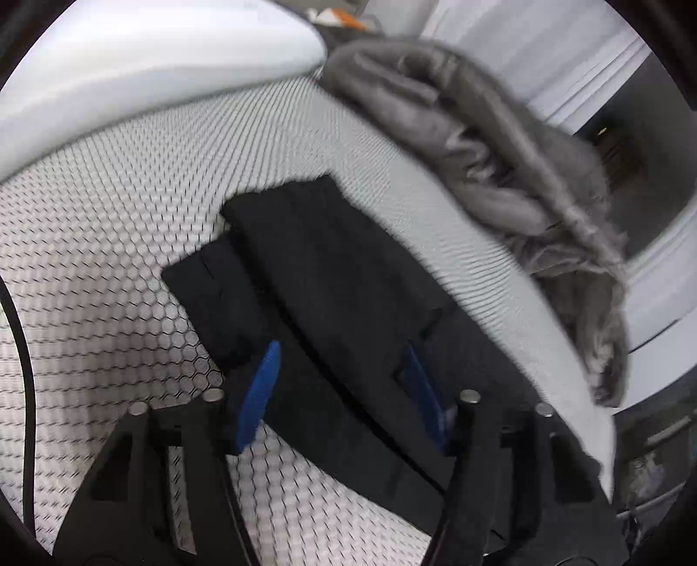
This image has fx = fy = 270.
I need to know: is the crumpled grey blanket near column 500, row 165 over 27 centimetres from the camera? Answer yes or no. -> yes
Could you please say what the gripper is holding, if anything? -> It doesn't appear to be holding anything.
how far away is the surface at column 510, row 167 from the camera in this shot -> 37.8 centimetres
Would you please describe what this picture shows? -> A dark folded garment lies on a pale, textured surface that looks like a bed, with a crumpled grey cover behind it, a smooth white object at the upper left, and a black gripper with blue tips in the foreground.
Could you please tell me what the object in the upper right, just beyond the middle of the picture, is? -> It is a bunched-up grey cover that looks like a blanket or duvet.
